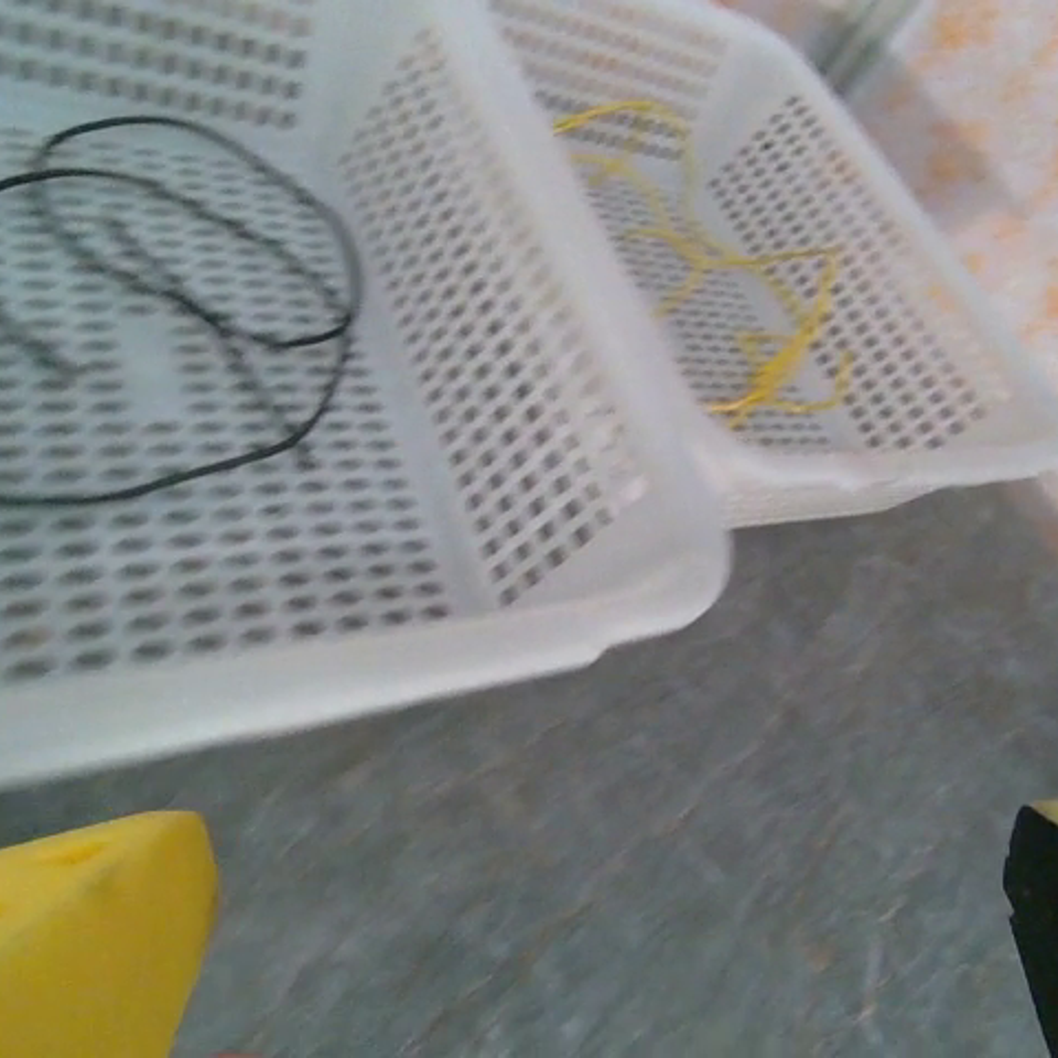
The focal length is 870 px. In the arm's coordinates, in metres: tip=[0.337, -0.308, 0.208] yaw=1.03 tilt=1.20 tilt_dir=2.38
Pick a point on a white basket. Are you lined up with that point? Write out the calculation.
White basket: at (501, 516)
Spot straight below the gripper: below the picture
Offset right in the picture ≈ 0.040 m
Offset up in the picture ≈ 0.176 m
Picture right, in the arm's axes = (cos(yaw), sin(yaw)) = (cos(1.03), sin(1.03)) = (0.515, 0.857)
Picture up, in the arm's axes = (-sin(yaw), cos(yaw)) = (-0.857, 0.515)
Move = offset right × picture right + offset up × picture up = 0.040 × (0.515, 0.857) + 0.176 × (-0.857, 0.515) = (-0.130, 0.125) m
New position = tip + move = (0.337, -0.308) + (-0.130, 0.125) = (0.207, -0.183) m
Distance to move = √((-0.130)² + 0.125²) = 0.180 m
Lined up (within 0.02 m)? 0.180 ≥ 0.02, so no
